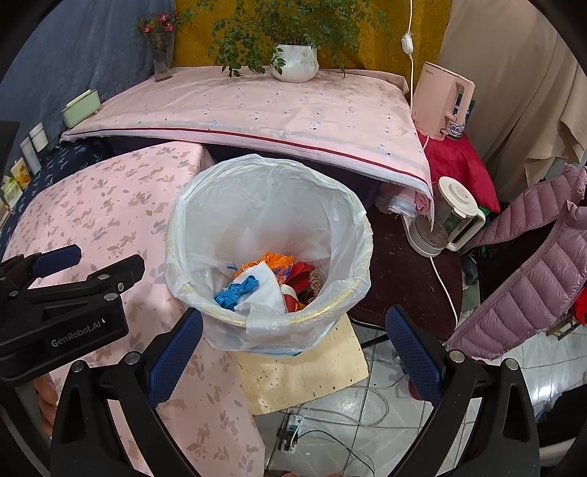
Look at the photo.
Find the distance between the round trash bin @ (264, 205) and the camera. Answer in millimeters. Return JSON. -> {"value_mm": 384}
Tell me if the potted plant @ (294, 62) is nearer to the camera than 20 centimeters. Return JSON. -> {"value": false}
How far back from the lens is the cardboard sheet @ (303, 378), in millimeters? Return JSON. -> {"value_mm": 381}
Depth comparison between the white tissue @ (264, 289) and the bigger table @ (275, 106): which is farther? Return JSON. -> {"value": "bigger table"}
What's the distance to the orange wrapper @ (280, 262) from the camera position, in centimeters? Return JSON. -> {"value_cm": 44.7}
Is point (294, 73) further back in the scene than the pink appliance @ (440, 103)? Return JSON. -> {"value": true}
